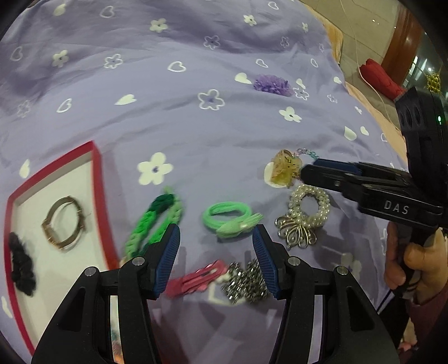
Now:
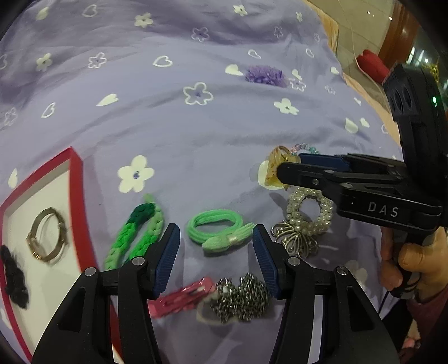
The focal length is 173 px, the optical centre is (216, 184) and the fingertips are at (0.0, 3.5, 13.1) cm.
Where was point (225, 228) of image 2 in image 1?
[237, 217]
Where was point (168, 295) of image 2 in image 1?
[184, 276]
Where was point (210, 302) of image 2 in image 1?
[222, 283]
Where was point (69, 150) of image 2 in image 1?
[89, 144]
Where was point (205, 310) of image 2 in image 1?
[216, 291]
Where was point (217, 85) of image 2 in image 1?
[228, 92]
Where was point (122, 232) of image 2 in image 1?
[142, 219]
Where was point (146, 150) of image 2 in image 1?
[164, 148]
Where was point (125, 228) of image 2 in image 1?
[146, 216]
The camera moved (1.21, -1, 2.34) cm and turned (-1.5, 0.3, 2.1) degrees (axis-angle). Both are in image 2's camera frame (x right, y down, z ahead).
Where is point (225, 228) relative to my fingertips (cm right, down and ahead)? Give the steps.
Same point in image 1: (237, 217)
Lens distortion: small
Corrected for the turn = (237, 217) rotated by (1.5, -0.3, -2.1) degrees = (237, 212)
Disparity in y = 212 - 228 = -16 px
Pixels from centre = 212 - 184 = 28 px
Depth = (focal length * move down - pixels from centre * move ahead) / disparity = (173 * (-1) - 28 * 2.34) / (-16) = (-173 - 65.52) / (-16) = -238.52 / (-16) = 14.9 cm
Right of the camera = (x - centre x) * depth / focal length = (225 - 216) * 14.9 / 173 = 0.8 cm
Down from the camera = (y - centre y) * depth / focal length = (228 - 184) * 14.9 / 173 = 3.8 cm
From the fingertips = (right, down, depth) - fingertips = (0.8, 3.8, 14.9) - (0.0, 3.5, 13.1) = (0.8, 0.3, 1.8) cm
Between the fingers? no
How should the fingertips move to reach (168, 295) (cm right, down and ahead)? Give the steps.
Same point in image 1: (184, 276)
Lens distortion: too large to triangulate
Estimated depth: about 11.2 cm
Right of the camera: about -3.8 cm
Down from the camera: about 8.7 cm
From the fingertips = (right, down, depth) - fingertips = (-3.8, 8.7, 11.2) - (0.0, 3.5, 13.1) = (-3.8, 5.2, -1.9) cm
Between the fingers? no
